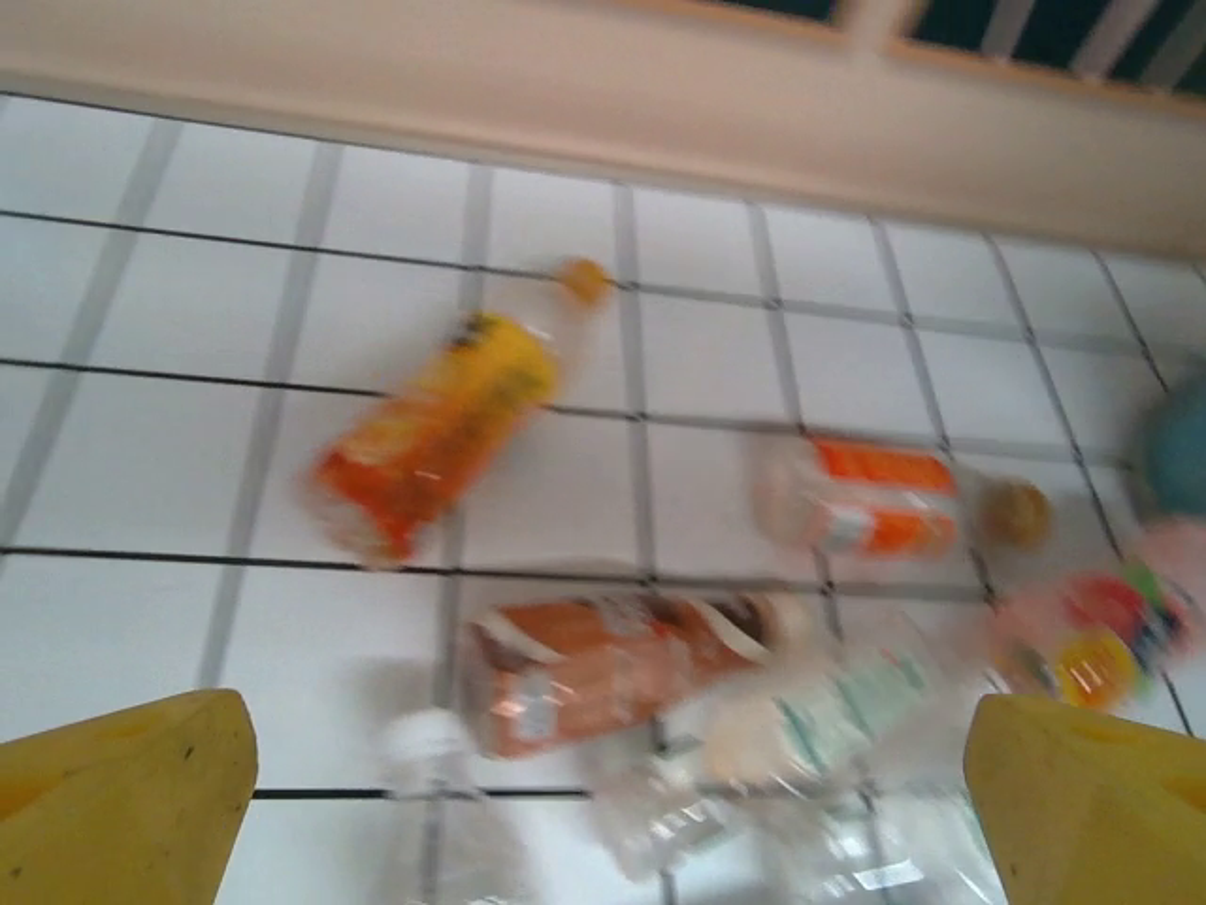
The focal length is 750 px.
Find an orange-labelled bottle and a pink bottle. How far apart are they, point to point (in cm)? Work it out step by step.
Orange-labelled bottle: pixel (391, 476), depth ≈ 31.9 cm
Pink bottle: pixel (1086, 640), depth ≈ 34.2 cm
Offset in the image plane ≈ 32.4 cm
Depth offset = 34.2 − 31.9 = 2.3 cm
Straight-line distance = √(offset in the image plane² + depth offset²) = √(32.4² + 2.3²) = 32.5 cm
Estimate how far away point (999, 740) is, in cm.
8.7
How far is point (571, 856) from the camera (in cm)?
31.3
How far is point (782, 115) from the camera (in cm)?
53.5
